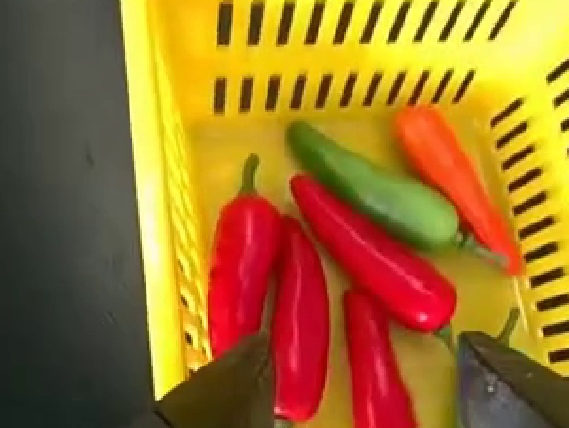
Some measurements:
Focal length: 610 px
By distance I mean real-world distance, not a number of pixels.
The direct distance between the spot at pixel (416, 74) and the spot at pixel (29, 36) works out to 4 in.
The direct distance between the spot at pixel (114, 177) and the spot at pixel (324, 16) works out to 3 in.
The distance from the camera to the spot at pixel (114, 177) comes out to 6 in.
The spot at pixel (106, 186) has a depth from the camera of 6 in.
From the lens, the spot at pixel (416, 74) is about 7 in away.
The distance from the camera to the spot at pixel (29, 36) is 7 in.
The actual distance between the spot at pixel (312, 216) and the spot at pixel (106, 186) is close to 2 in.
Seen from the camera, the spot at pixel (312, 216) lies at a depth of 6 in.
